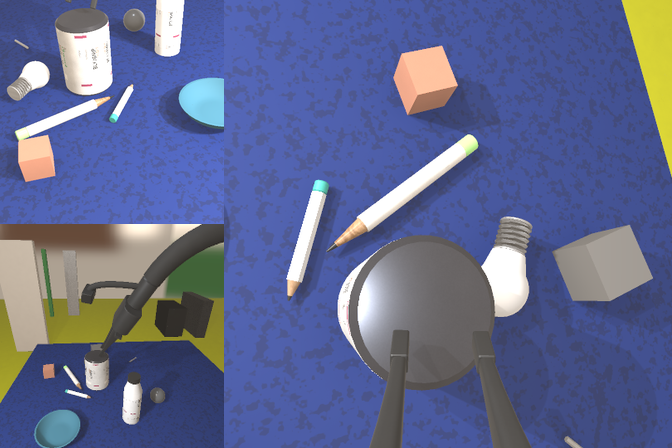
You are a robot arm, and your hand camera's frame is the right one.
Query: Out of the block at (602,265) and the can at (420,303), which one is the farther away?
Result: I think the block.
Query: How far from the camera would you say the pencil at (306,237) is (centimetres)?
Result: The pencil at (306,237) sits about 27.1 cm away.
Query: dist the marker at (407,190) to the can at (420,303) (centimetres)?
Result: It's about 12.8 cm.
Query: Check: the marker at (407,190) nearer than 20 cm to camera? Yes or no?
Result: No
